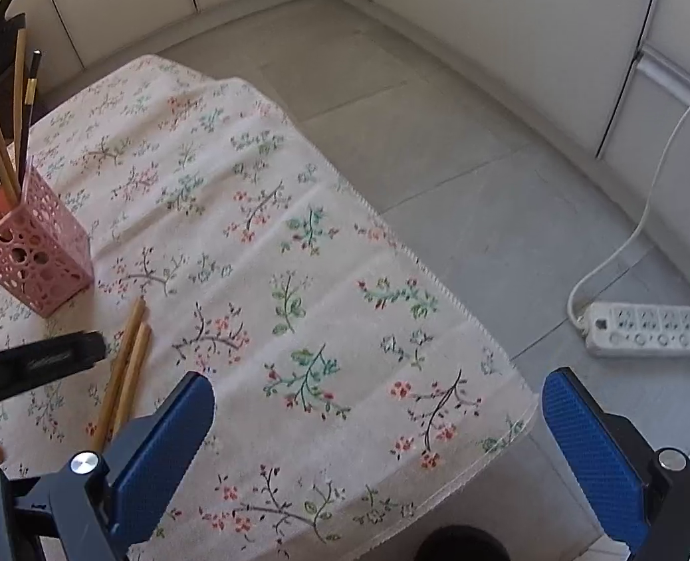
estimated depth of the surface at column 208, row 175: 33.2 centimeters.
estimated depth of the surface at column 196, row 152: 36.3 centimeters.
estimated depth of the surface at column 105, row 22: 89.0 centimeters.
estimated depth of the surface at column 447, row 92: 77.7 centimeters.
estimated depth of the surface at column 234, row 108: 39.6 centimeters.
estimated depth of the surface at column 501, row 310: 52.4 centimeters.
